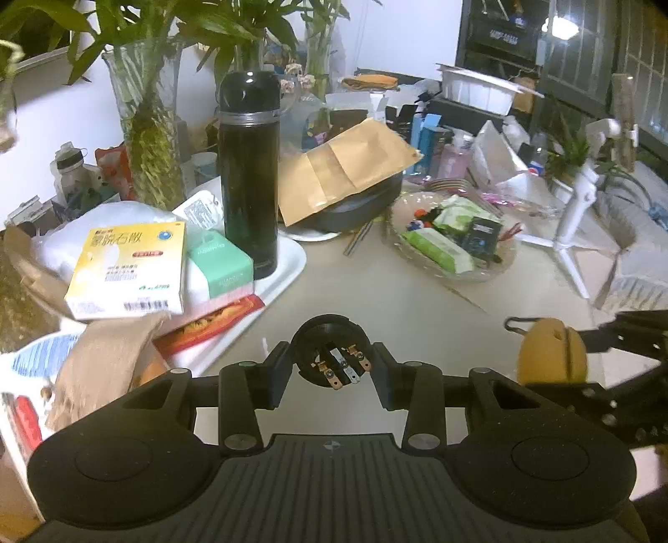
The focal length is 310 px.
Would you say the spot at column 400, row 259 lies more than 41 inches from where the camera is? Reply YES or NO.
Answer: NO.
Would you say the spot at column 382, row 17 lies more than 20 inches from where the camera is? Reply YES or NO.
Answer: YES.
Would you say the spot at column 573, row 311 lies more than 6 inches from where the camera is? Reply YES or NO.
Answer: YES.
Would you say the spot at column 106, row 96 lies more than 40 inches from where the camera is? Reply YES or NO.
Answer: NO.
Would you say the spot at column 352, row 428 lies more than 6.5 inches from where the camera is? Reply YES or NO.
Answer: YES.
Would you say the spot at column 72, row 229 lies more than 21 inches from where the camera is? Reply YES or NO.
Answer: NO.
